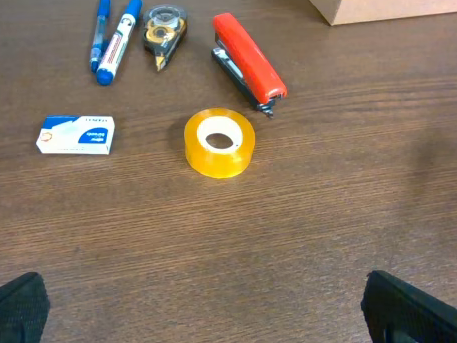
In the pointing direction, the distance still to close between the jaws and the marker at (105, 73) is 22.7 centimetres.
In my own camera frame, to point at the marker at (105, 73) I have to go up.
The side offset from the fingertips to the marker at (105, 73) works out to 9.3 centimetres left.
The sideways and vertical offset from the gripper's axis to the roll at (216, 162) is 0.5 centimetres right and 2.4 centimetres down.
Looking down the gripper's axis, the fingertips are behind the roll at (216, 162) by 14.4 centimetres.
